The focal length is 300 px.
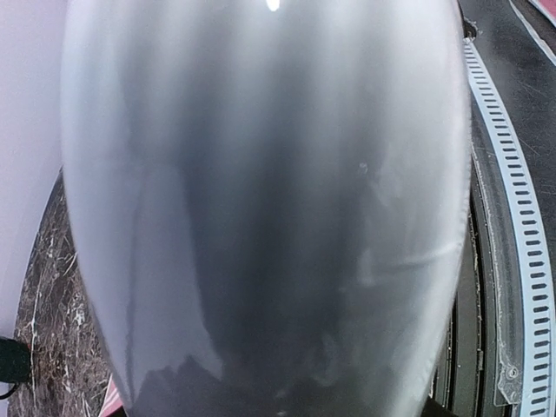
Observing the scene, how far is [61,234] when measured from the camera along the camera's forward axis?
1.510 ft

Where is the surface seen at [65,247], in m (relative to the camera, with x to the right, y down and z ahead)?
(-0.364, 0.066, 0.441)

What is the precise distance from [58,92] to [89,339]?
0.599 m

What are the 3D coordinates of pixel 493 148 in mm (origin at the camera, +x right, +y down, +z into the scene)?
(248, -68, 264)

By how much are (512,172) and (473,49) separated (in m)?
0.215

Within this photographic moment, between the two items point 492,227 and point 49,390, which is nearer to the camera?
point 492,227

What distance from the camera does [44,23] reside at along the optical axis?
1.643ft

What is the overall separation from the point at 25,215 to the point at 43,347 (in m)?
0.300

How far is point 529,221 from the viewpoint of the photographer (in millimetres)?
220

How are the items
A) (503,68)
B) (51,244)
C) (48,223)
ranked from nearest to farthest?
(503,68) < (51,244) < (48,223)

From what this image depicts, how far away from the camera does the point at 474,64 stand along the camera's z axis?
0.315m

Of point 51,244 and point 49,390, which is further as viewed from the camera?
point 51,244

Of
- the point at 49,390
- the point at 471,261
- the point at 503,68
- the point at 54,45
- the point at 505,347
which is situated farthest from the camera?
the point at 54,45

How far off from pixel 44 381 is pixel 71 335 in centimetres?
12.2

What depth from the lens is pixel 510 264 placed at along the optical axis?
0.704ft

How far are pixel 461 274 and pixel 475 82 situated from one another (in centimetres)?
25.5

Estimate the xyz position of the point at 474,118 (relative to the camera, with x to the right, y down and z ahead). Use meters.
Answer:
(0.243, -0.108, 0.286)

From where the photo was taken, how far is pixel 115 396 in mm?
279

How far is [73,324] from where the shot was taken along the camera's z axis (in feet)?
1.193

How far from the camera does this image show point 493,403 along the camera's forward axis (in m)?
0.170

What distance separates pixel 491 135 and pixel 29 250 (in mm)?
834

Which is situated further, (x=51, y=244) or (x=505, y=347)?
(x=51, y=244)

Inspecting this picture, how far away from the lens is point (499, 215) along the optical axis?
23.6 centimetres
